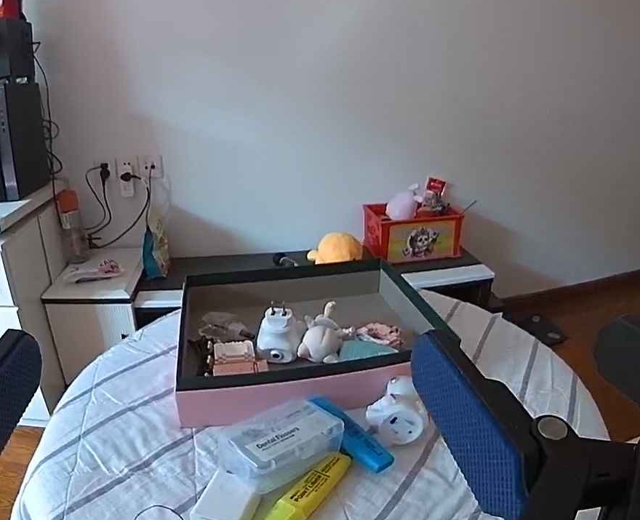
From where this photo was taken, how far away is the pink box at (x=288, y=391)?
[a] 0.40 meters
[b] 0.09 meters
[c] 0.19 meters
a

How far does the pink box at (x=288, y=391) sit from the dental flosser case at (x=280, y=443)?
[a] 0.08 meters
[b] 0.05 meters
a

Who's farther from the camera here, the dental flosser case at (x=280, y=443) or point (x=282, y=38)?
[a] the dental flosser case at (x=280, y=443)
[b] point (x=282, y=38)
b

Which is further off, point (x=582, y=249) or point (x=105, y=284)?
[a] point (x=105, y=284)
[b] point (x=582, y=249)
b

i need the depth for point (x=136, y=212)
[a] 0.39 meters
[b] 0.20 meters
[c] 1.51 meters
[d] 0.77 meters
c

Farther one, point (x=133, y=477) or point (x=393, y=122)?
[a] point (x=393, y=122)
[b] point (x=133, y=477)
a

